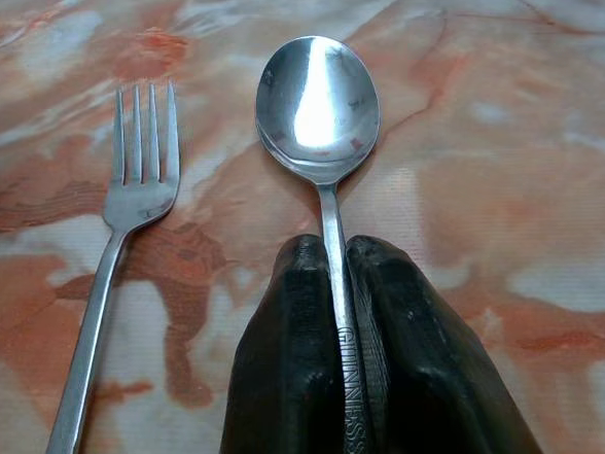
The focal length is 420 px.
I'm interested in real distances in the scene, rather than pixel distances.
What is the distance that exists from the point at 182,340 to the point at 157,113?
85mm

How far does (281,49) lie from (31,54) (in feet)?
0.398

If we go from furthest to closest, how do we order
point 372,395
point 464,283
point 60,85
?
point 60,85, point 464,283, point 372,395

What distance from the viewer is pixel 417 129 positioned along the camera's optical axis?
0.131 m

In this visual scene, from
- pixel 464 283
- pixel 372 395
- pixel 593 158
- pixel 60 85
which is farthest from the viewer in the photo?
pixel 60 85

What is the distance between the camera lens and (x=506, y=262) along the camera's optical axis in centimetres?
10.3

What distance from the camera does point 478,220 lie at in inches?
4.35

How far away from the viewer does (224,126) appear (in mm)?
137

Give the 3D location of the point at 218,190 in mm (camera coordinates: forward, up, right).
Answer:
(121, 11, -24)

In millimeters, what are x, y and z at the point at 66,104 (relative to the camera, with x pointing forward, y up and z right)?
(154, 46, -89)

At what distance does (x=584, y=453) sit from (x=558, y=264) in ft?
0.135

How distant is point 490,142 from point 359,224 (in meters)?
0.051

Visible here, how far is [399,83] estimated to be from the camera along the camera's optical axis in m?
0.146

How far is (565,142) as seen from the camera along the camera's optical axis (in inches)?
4.95

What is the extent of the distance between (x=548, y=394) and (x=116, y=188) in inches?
4.73

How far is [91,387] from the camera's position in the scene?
90 mm

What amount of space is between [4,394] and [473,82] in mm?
162

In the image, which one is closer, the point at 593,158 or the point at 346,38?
the point at 593,158

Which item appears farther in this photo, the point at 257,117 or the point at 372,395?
the point at 257,117

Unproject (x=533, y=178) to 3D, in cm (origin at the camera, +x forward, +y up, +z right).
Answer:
(11.8, 1.4, 6.5)

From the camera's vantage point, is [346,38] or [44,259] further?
[346,38]

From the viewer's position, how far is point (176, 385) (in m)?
0.089

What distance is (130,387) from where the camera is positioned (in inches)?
3.53
